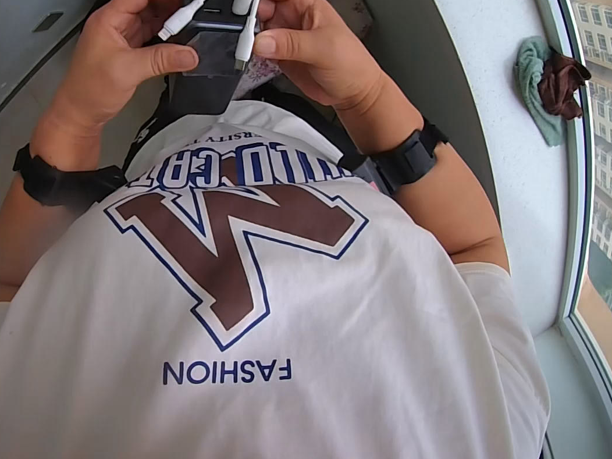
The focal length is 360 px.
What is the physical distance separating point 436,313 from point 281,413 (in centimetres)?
10.3

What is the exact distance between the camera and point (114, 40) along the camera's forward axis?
19.2 cm

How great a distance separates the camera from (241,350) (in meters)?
0.18

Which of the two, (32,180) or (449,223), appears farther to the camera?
(449,223)

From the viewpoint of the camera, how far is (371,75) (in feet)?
0.85

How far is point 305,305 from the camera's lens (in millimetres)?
195

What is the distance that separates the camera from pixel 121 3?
0.19 m

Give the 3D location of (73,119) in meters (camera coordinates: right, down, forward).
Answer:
(-0.166, -0.081, 0.211)

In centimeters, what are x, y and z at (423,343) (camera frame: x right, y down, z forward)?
(7.0, 6.3, 18.8)

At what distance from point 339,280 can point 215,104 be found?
198mm

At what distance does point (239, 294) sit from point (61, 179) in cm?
17.9

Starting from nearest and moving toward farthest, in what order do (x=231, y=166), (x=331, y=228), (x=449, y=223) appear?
(x=331, y=228) < (x=231, y=166) < (x=449, y=223)

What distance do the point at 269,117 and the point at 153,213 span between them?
0.22 metres

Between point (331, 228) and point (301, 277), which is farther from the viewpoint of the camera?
point (331, 228)

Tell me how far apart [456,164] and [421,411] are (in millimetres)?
208

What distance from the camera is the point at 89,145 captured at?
0.25 metres

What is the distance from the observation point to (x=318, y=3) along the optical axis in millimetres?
230

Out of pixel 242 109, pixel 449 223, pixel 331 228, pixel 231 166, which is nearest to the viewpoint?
pixel 331 228

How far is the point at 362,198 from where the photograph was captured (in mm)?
239

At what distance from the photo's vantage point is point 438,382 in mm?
176

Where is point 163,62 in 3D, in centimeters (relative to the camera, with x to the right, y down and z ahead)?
(-8.9, -11.1, 20.3)

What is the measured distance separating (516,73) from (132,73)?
46.1 cm

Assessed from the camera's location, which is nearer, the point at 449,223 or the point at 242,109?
the point at 449,223
